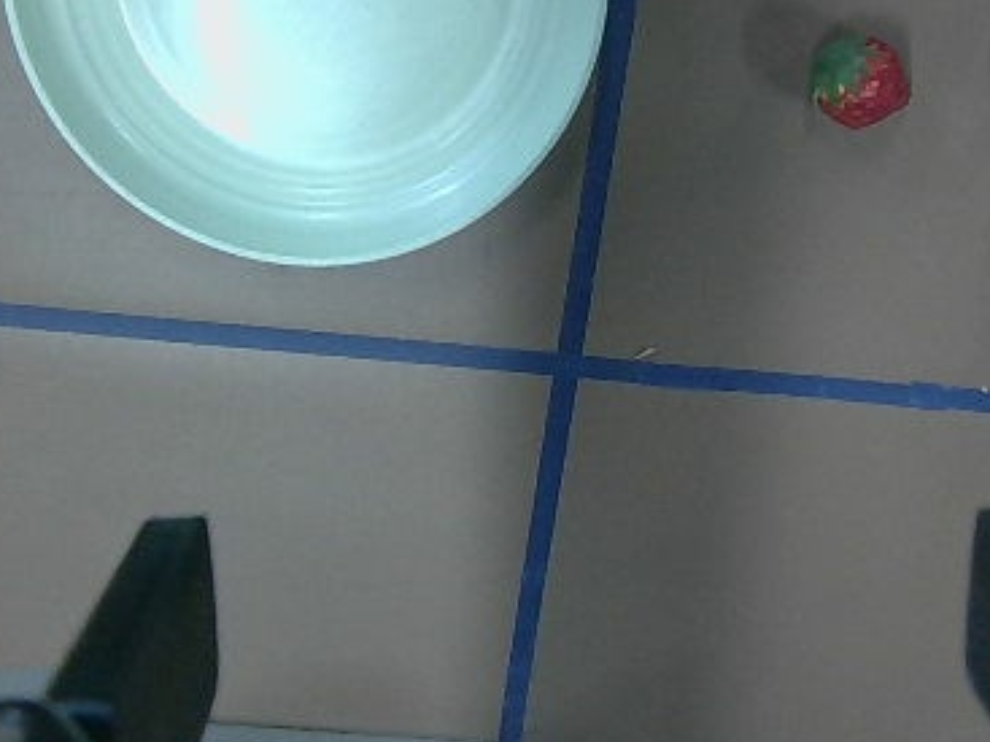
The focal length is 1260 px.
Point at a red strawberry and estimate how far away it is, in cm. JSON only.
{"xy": [859, 71], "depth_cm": 42.5}
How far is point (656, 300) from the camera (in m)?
0.482
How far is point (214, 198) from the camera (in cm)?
44.4
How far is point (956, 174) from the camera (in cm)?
46.6
